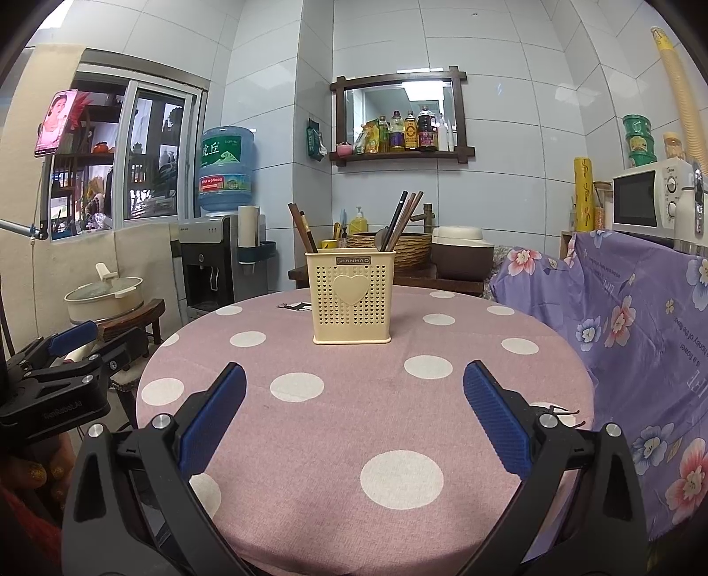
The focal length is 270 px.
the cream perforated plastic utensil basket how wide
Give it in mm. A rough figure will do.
130
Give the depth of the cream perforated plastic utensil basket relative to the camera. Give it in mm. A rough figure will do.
431
